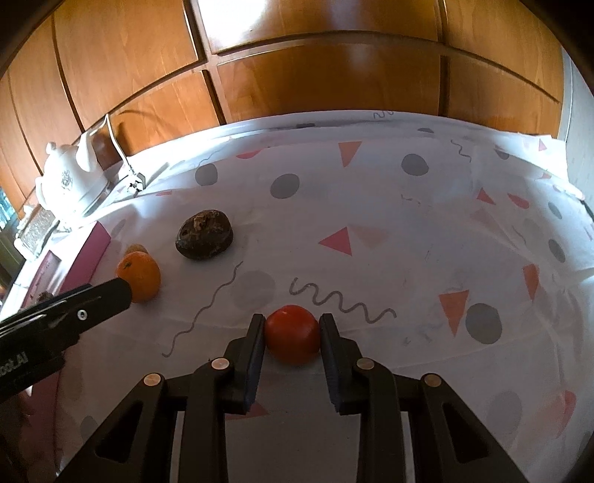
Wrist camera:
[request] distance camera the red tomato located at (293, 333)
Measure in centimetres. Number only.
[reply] 10.3
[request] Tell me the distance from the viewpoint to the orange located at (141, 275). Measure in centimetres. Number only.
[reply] 13.8
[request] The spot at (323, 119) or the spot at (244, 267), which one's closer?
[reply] spot at (244, 267)
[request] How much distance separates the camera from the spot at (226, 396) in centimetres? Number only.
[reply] 6.5
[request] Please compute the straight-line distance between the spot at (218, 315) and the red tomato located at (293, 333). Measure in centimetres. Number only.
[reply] 6.0
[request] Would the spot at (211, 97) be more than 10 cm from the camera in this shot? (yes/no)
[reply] Yes.
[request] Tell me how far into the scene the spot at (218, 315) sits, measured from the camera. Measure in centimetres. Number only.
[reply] 13.9
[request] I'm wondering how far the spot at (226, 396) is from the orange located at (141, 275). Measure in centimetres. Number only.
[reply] 11.8
